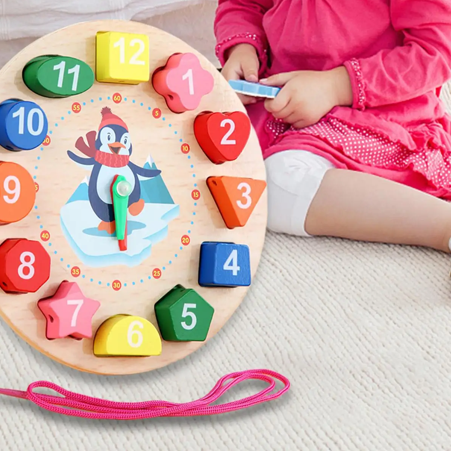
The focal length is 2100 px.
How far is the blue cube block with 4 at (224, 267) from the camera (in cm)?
106.0
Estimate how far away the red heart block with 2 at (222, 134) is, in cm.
106.6
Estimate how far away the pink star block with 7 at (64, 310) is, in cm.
102.0
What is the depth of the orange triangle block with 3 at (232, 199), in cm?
106.6
